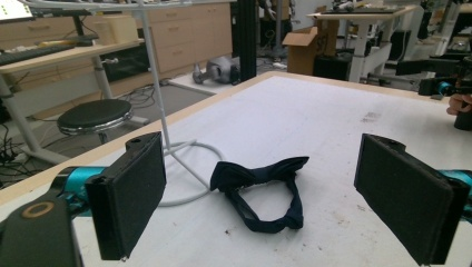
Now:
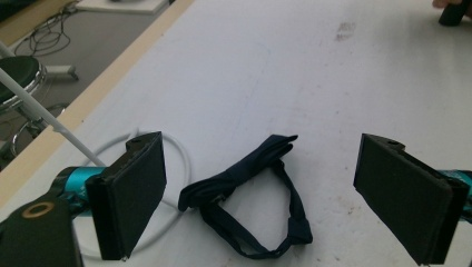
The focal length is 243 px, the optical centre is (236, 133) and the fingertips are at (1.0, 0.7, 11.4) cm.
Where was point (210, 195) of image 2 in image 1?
[235, 182]
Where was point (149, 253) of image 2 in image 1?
[178, 209]
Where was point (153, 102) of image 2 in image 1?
[210, 129]
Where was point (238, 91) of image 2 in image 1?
[275, 135]
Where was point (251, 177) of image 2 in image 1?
[267, 180]
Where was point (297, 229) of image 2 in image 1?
[292, 213]
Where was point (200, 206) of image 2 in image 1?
[226, 191]
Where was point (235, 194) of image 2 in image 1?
[252, 192]
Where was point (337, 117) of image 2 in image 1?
[348, 165]
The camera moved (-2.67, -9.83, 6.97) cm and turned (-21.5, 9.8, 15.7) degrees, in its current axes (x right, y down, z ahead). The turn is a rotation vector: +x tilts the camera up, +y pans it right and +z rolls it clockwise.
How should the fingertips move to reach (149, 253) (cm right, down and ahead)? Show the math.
Match in image 1: (178, 209)
Lens distortion: small
Without the rotation = (178, 209) rotated by (21.5, -9.8, -15.7) degrees = (147, 136)
Parallax in y = 136 − 253 = -117 px
Pixels from centre = 136 − 133 = 3 px
Depth = (focal length × move down − pixels from centre × move ahead) ÷ parallax = (243 × (-9.83) − 3 × 6.97) ÷ (-117) = (-2388.69 − 20.91) ÷ (-117) = -2409.6 ÷ (-117) = 20.6 cm
Right of the camera = (x − centre x) × depth ÷ focal length = (149 − 236) × 20.6 ÷ 243 = -7.4 cm
Down from the camera = (y − centre y) × depth ÷ focal length = (253 − 133) × 20.6 ÷ 243 = 10.2 cm
Offset = (right, down, depth) − fingertips = (-7.4, 10.2, 20.6) − (1.0, 0.7, 11.4) = (-8.4, 9.5, 9.2) cm
Would the fingertips close on that exact spot? no
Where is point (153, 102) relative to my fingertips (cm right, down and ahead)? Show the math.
Match in image 1: (210, 129)
Lens distortion: small
Without the rotation = (210, 129) rotated by (21.5, -9.8, -15.7) degrees = (149, 46)
Parallax in y = 46 − 102 = -56 px
Pixels from centre = 46 − 133 = -87 px
Depth = (focal length × move down − pixels from centre × move ahead) ÷ parallax = (243 × (-9.83) − (-87) × 6.97) ÷ (-56) = (-2388.69 − (-606.39)) ÷ (-56) = -1782.3 ÷ (-56) = 31.8 cm
Right of the camera = (x − centre x) × depth ÷ focal length = (153 − 236) × 31.8 ÷ 243 = -10.9 cm
Down from the camera = (y − centre y) × depth ÷ focal length = (102 − 133) × 31.8 ÷ 243 = -4.1 cm
Offset = (right, down, depth) − fingertips = (-10.9, -4.1, 31.8) − (1.0, 0.7, 11.4) = (-11.9, -4.8, 20.4) cm
Would the fingertips close on that exact spot? no
